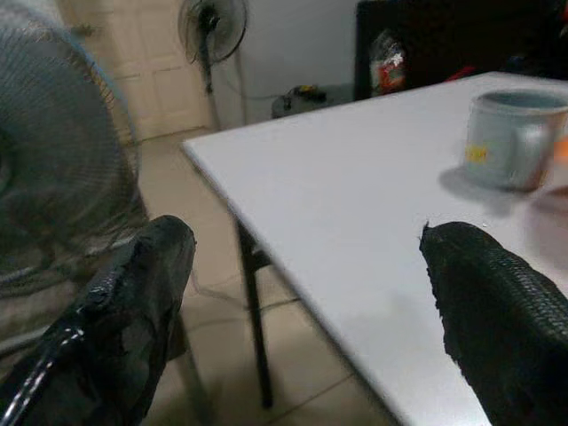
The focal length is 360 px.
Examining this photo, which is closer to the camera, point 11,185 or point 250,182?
point 250,182

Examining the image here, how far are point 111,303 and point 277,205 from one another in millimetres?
303

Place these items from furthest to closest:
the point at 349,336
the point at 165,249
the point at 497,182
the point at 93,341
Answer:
the point at 497,182
the point at 349,336
the point at 165,249
the point at 93,341

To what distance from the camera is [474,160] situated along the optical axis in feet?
1.14

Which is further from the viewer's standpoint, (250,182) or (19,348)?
(19,348)

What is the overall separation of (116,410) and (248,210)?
0.981 ft

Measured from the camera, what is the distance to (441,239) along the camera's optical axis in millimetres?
88

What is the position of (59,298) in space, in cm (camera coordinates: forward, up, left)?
(61.8, -15.4, 38.7)

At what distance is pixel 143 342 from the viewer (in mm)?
69

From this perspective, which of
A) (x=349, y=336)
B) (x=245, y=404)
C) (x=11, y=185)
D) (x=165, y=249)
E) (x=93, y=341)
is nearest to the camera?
(x=93, y=341)

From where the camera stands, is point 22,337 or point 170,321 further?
point 22,337

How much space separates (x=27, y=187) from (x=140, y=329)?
0.59 m

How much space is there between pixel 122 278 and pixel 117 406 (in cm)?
2.2

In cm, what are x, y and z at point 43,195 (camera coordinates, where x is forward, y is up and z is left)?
(55.0, 2.1, 37.0)

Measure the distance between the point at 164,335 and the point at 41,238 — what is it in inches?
25.55

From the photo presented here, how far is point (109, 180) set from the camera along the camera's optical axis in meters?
0.60

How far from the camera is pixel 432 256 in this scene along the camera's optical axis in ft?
0.30

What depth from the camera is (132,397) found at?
0.217ft

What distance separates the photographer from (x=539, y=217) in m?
0.31

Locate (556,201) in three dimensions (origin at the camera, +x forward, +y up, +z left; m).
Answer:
(0.327, 0.008, -0.250)

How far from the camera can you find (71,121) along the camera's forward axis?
0.54 m

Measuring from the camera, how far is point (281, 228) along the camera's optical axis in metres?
0.33

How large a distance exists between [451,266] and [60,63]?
60.5 cm
